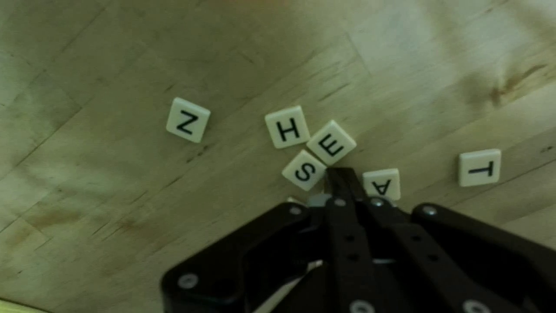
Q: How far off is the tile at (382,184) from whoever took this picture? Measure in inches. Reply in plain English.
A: The z-distance from the camera to the tile at (382,184) is 6.9 in.
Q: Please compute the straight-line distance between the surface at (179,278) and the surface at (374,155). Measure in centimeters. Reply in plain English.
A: From the surface at (179,278) to the surface at (374,155) it is 11.7 cm.
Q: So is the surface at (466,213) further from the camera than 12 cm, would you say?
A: yep
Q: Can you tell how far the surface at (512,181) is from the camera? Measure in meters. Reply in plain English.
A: From where the picture was taken, the surface at (512,181) is about 0.169 m away.
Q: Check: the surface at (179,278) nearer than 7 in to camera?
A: yep
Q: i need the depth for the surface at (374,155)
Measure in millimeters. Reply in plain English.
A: The surface at (374,155) sits 167 mm from the camera.
